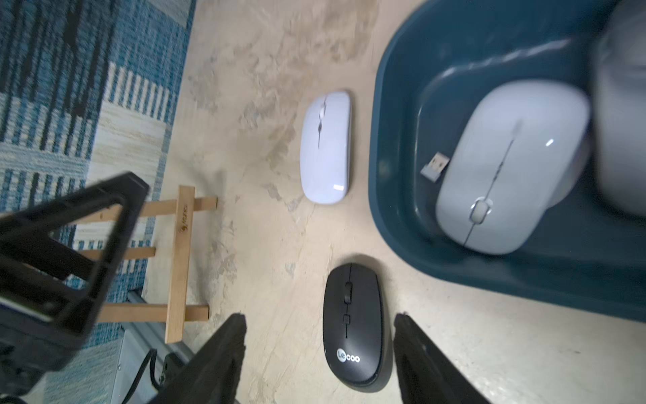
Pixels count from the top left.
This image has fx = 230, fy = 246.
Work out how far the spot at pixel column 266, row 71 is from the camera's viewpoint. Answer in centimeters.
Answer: 33.0 centimeters
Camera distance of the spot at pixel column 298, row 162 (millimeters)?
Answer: 279 millimeters
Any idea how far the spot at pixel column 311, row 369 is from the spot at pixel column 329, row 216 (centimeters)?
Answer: 15.0 centimeters
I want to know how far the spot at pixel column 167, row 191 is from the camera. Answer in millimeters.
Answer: 465 millimeters
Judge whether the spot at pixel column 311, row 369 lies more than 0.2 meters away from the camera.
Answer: yep
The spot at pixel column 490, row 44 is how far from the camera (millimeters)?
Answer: 165 millimeters
